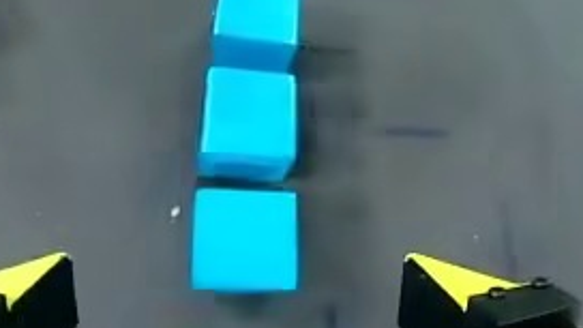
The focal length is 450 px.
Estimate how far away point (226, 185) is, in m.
0.163
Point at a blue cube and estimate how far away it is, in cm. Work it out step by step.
Pixel: (243, 226)
Opposite edges: (193, 241), (296, 241)
Size in pixels = 296 − 193 = 103 px
Actual size ≈ 3.0 cm
Distance from the camera = focal length × actual size ÷ size in pixels = 450 × 3.0 ÷ 103 = 13.1 cm
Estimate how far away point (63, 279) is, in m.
0.095
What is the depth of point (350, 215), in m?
0.165
